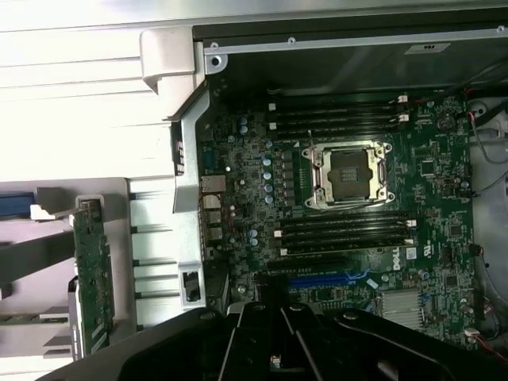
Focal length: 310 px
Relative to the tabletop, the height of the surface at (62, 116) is 0.0 cm.
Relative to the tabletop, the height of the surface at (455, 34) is 15.8 cm.
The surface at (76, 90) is 0.0 cm above the tabletop.
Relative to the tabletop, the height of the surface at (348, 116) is 1.6 cm.
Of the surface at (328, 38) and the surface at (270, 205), the surface at (328, 38) is higher.
